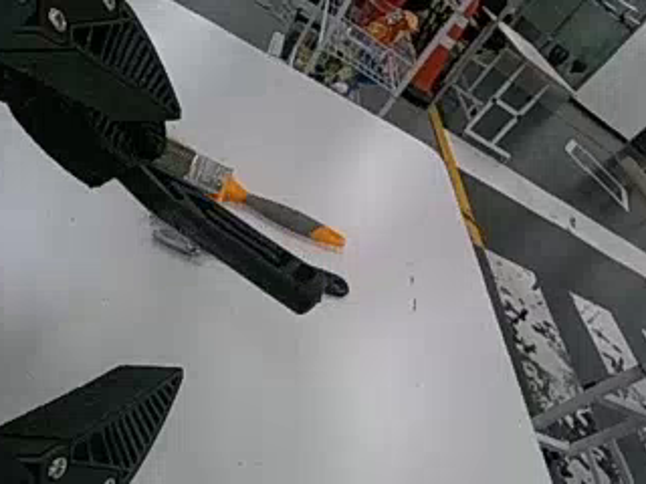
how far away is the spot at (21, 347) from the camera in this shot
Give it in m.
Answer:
0.265 m
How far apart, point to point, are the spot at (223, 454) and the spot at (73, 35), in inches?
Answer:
9.8 in
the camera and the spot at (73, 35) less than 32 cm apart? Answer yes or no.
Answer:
Yes
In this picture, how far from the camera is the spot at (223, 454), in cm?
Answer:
28.2 cm
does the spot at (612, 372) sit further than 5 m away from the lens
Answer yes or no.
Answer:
No
